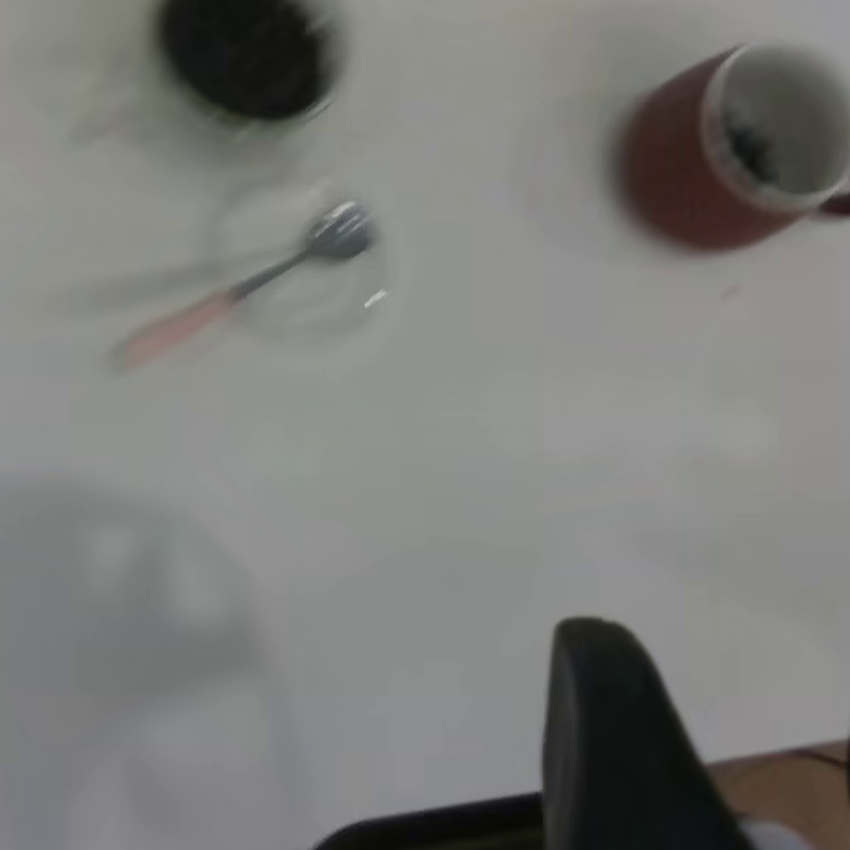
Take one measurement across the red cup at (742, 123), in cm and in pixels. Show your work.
True size ≈ 8.8 cm
Edge pixels: (724, 52), (771, 233)
Size in the image = √((771 − 724)² + (233 − 52)²) = 187 px
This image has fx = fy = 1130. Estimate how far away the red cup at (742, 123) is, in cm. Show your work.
Depth = focal length × true size / size in the image = 1130 × 8.8 / 187 = 53.2 cm
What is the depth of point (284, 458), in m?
0.55
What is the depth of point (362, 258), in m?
0.56
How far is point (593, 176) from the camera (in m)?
0.59
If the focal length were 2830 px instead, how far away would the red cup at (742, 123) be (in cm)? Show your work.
Depth = focal length × true size / size in the image = 2830 × 8.8 / 187 = 133.2 cm
